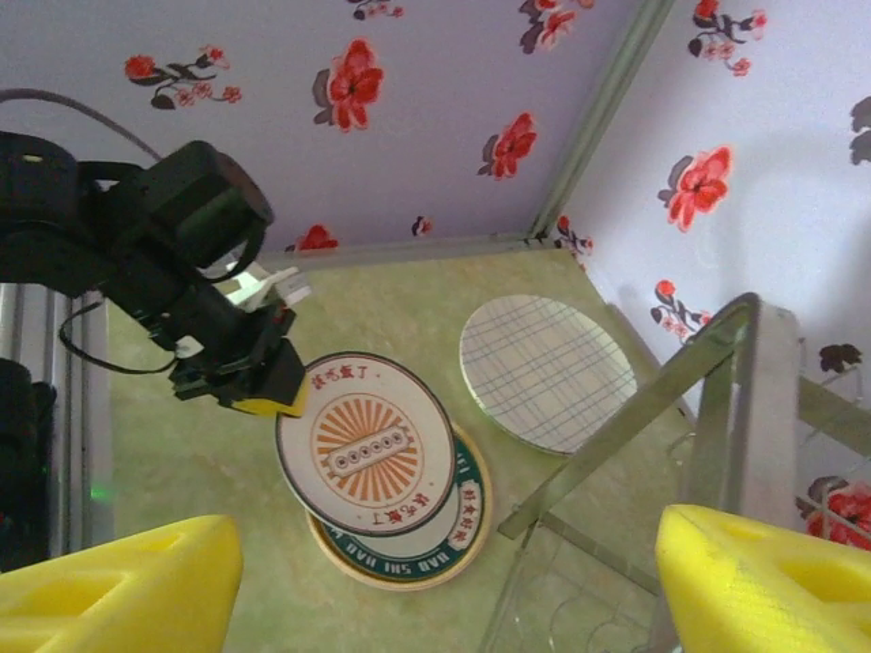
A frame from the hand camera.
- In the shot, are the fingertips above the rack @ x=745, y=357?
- no
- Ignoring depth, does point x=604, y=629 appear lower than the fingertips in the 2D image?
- yes
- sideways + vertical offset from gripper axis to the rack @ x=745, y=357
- right by 13.4 centimeters / down by 3.8 centimeters
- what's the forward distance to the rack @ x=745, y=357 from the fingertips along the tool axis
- 13.8 centimeters
